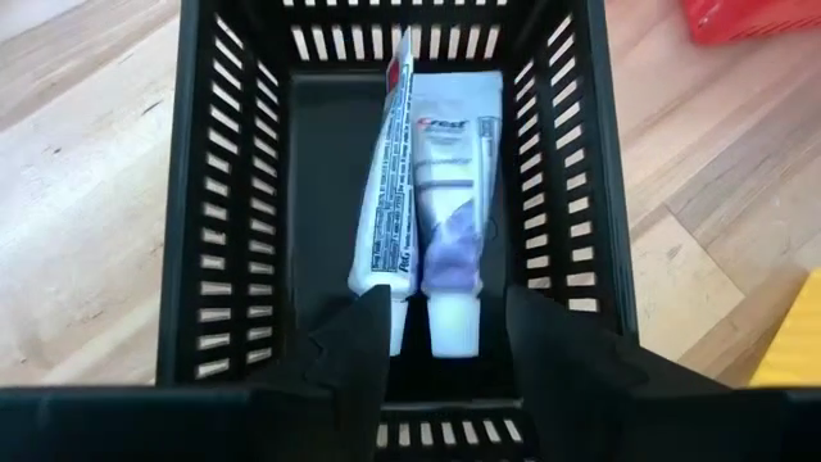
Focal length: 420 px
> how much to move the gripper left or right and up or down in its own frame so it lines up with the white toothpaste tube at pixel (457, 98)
right by 0.004 m, then up by 0.051 m
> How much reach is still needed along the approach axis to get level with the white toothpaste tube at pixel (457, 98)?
0.052 m
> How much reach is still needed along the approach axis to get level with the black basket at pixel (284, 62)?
0.063 m
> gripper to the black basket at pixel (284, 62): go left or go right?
left
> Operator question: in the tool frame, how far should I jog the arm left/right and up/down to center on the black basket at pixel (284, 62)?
left by 0.057 m, then up by 0.063 m
